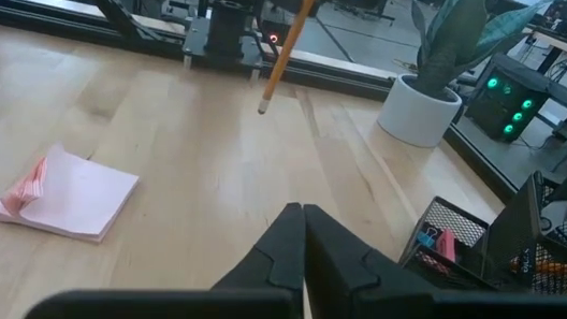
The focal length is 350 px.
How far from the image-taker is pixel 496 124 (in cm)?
304.6

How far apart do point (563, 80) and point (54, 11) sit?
3.810m

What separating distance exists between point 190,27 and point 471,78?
3.833 m

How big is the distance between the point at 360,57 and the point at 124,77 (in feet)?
11.115

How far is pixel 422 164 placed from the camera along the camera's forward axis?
1.557 feet

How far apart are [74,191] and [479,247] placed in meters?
0.340

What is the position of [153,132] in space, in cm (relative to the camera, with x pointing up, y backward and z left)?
(2.9, -36.8, 14.0)

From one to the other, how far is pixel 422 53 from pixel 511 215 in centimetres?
29.1

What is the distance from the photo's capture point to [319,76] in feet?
1.966

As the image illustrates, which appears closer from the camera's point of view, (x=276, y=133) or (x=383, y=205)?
(x=383, y=205)

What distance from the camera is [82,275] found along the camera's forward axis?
0.711ft

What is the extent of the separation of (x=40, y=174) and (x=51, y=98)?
16.3cm

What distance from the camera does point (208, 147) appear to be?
0.374m

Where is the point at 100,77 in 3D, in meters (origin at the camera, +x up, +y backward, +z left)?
(0.104, -0.434, 0.233)

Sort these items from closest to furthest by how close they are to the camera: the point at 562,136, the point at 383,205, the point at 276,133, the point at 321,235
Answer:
the point at 321,235
the point at 383,205
the point at 276,133
the point at 562,136

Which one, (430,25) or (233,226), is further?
(430,25)

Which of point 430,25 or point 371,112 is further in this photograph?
point 371,112

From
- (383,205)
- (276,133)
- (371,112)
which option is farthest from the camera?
(371,112)

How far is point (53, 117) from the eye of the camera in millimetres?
343

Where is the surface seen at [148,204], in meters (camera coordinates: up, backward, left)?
(-0.037, -0.283, 0.112)

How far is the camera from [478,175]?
491 mm

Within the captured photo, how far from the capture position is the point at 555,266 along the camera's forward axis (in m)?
0.224

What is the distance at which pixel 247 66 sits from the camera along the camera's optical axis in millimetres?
546
